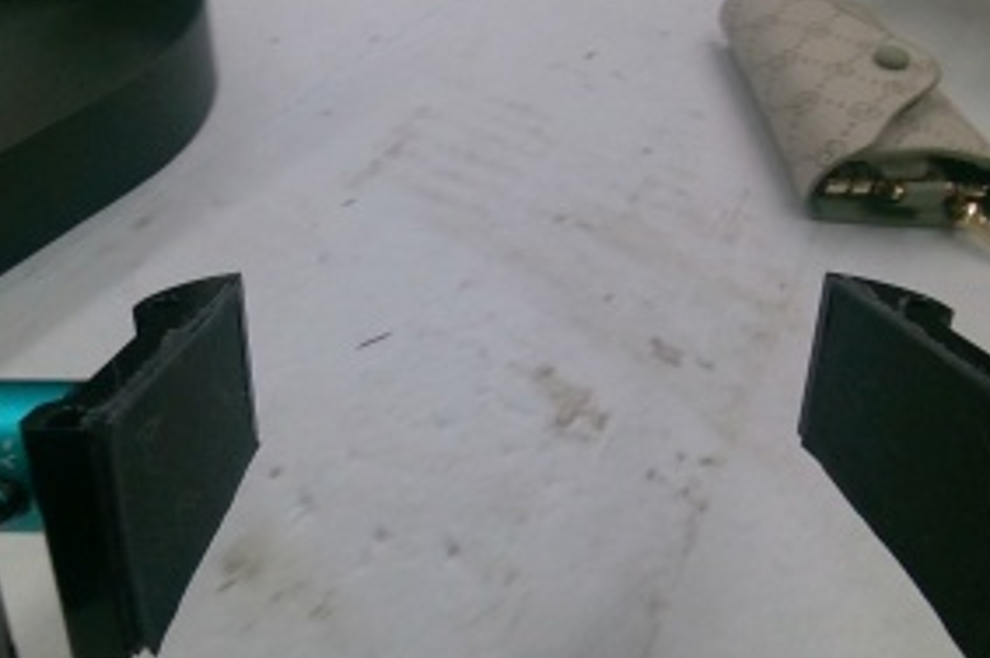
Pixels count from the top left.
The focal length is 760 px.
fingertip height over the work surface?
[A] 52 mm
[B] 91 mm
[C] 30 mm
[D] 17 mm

[A]

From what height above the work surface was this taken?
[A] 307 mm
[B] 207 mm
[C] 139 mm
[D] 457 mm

[C]

